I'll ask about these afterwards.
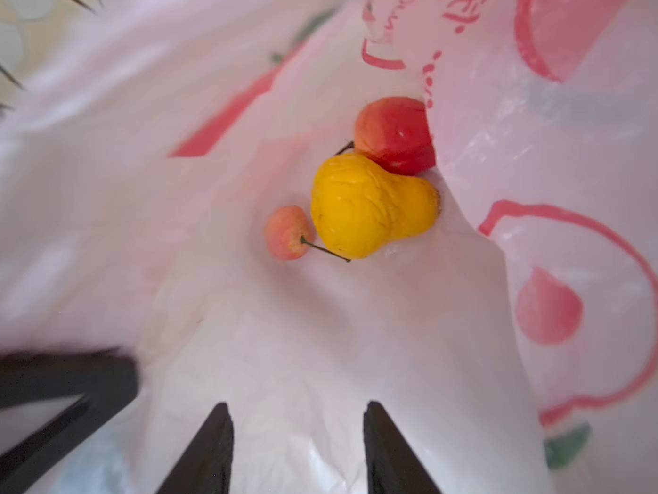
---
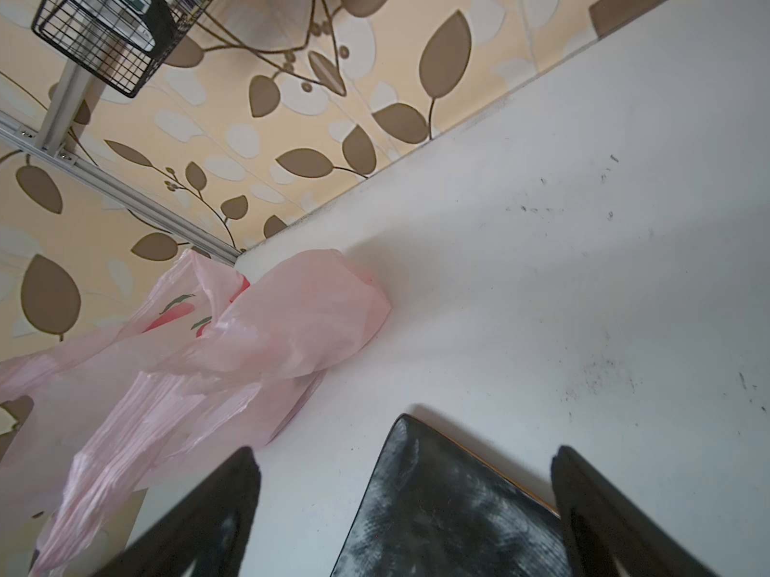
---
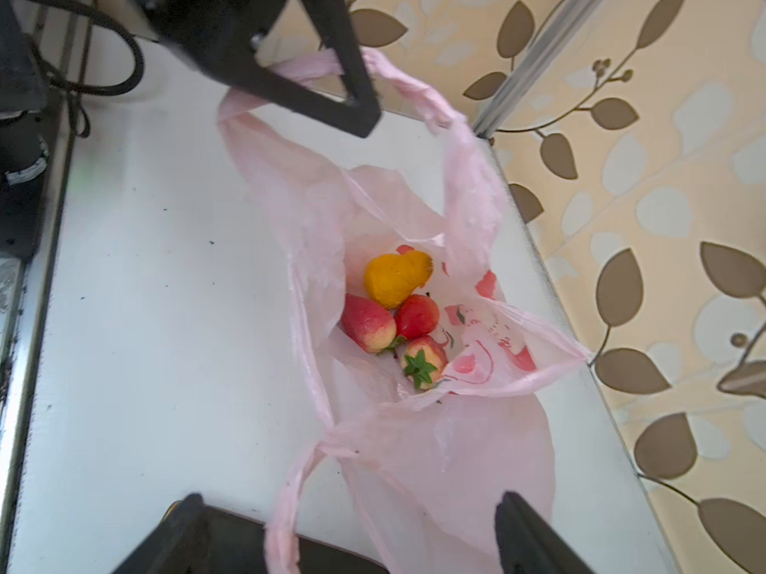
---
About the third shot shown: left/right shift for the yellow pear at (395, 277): right: 2.2 inches
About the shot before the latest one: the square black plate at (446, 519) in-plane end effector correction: right: 1.5 inches, down: 7.8 inches
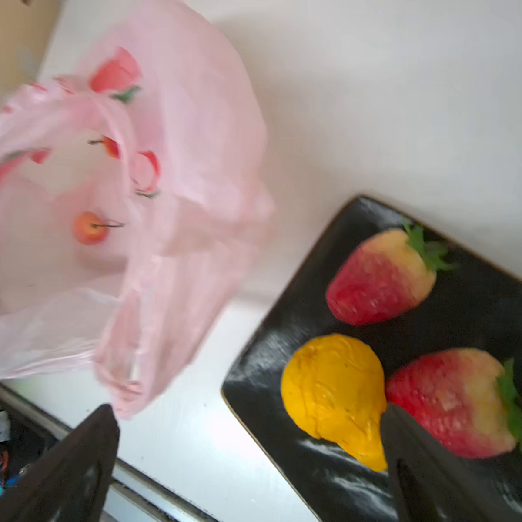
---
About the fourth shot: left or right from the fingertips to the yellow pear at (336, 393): right
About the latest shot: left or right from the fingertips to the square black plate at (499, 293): right
